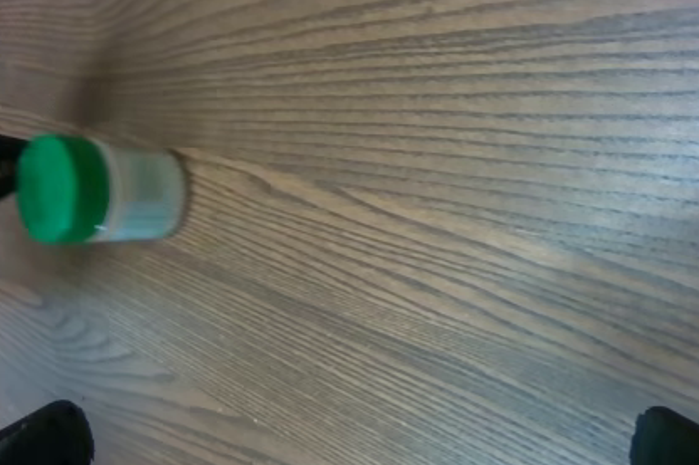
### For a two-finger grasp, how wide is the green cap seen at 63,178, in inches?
2.1

